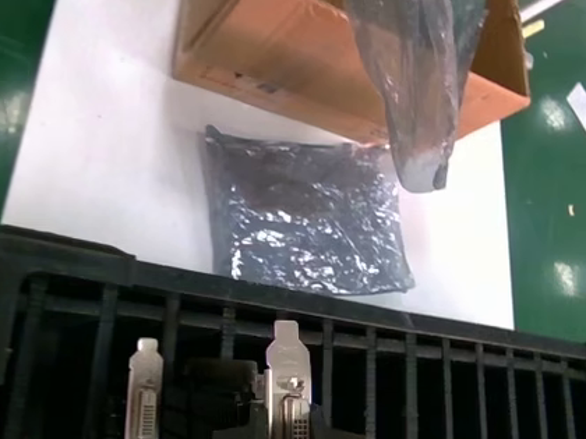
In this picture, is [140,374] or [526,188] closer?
[140,374]

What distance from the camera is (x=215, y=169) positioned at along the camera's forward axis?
506 millimetres

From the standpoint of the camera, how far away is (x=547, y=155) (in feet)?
7.190

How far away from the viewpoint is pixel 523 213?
201.4 centimetres

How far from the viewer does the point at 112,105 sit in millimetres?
481

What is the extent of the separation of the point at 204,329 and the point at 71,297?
8.5cm

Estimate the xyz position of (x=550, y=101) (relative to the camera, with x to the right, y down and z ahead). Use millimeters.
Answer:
(1053, -487, 2307)

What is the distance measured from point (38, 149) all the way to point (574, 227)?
216.0 centimetres

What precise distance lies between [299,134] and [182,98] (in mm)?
134

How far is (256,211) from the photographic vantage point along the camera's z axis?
1.689 feet

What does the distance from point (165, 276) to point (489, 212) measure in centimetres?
52.8

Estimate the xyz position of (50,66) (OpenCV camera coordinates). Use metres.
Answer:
(-0.210, -0.133, 0.459)

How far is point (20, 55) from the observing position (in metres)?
1.074

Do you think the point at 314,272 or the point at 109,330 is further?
the point at 314,272

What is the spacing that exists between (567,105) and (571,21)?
0.501 metres

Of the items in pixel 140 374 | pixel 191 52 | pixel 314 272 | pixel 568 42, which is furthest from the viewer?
pixel 568 42

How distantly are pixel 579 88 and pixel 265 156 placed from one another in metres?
2.369

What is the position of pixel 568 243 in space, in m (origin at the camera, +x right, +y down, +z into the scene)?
(1.037, 0.090, 2.125)

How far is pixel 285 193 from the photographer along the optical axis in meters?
0.540

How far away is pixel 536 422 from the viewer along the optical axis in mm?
492

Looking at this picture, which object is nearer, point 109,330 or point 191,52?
point 109,330

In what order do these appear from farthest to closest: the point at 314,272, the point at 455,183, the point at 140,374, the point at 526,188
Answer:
1. the point at 526,188
2. the point at 455,183
3. the point at 314,272
4. the point at 140,374

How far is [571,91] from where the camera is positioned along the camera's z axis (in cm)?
242.2
